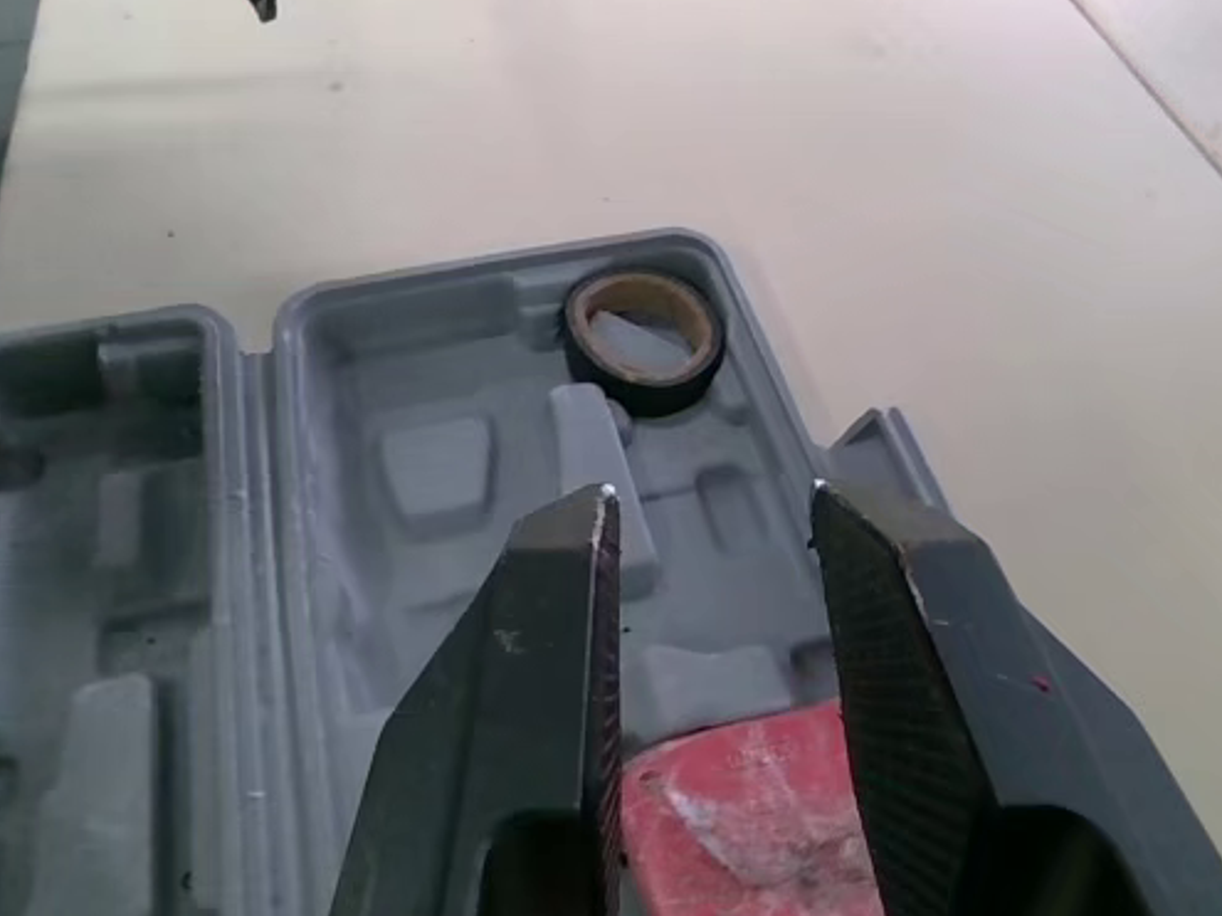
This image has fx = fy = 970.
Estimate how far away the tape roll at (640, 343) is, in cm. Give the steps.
Actual span ≈ 4.2 cm
Edge pixels: (564, 343), (724, 343)
Span in the image = 724 - 564 = 160 px
Distance from the camera = focal length × actual span / span in the image = 970 × 4.2 / 160 = 25.5 cm
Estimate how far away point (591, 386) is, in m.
0.241
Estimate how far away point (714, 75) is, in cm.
33.9
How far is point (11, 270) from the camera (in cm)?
28.0
